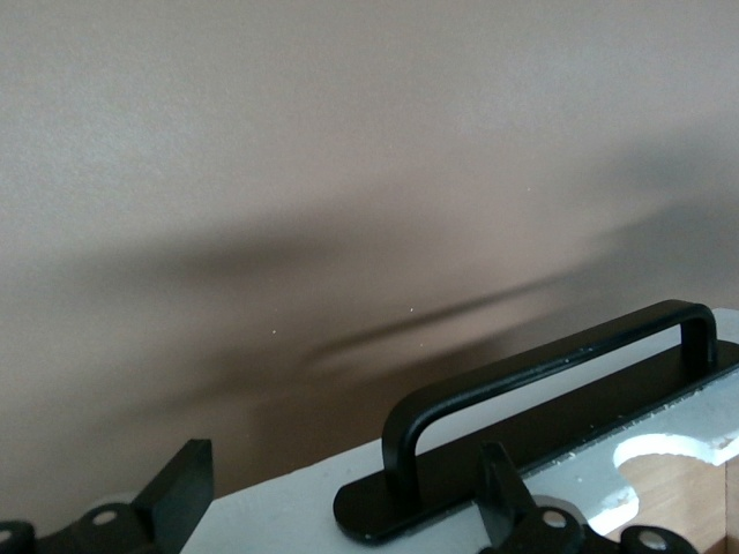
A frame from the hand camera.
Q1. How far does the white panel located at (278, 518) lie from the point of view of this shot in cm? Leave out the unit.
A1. 15.9

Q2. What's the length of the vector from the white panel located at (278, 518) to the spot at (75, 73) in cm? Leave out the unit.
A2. 22.2

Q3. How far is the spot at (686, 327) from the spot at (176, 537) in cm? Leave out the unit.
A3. 22.3

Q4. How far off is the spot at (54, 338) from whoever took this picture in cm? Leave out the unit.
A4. 23.0

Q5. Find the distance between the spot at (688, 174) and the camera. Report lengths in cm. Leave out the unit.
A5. 41.5

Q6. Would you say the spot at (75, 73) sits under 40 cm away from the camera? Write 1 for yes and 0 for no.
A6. 1

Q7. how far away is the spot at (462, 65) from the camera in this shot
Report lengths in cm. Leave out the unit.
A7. 29.8

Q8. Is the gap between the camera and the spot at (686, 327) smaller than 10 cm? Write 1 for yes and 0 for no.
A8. 0

